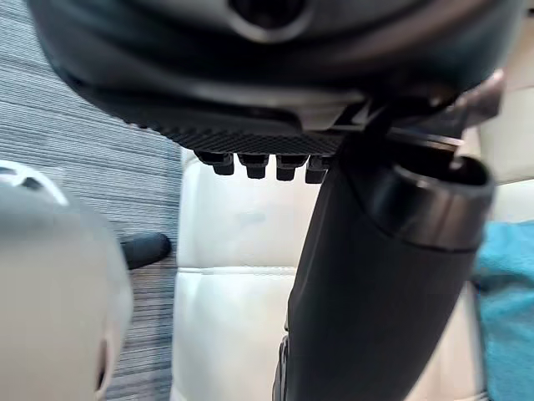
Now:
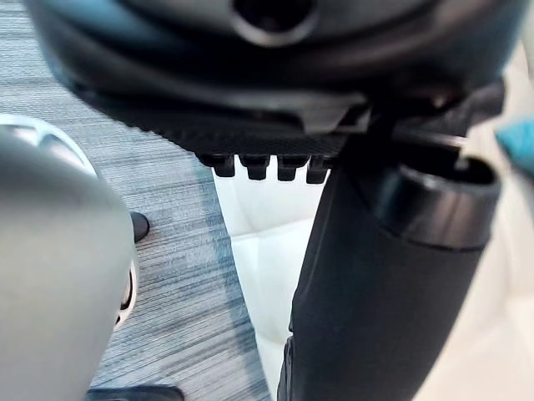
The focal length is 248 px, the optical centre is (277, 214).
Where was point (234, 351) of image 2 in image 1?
[145, 396]
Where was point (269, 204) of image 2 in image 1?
[219, 242]
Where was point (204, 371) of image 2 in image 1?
out of view
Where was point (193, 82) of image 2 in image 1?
on the gripper
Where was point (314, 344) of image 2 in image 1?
on the gripper
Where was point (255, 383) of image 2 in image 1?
out of view
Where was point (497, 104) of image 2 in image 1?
on the gripper
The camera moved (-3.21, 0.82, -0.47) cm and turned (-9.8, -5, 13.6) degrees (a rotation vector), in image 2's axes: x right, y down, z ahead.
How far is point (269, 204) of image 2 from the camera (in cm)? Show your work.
Same point in image 1: (219, 242)
Lens distortion: small
With the camera's turn undone = (219, 242) rotated by (9.8, 5, -13.6) degrees = (245, 210)
Shift in x = 245 - 269 = -24 px
Pixels from centre = 245 - 277 = -32 px
Depth = (focal length · move right - pixels from centre · move ahead) / shift = (248 · (-3.21) - (-32) · (-0.47)) / (-24) = (-796.08 - 15.04) / (-24) = -811.12 / (-24) = 33.8 cm
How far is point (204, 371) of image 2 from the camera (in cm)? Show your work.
Same point in image 1: out of view, so can't triangulate
Estimated depth ≈ 60.0 cm
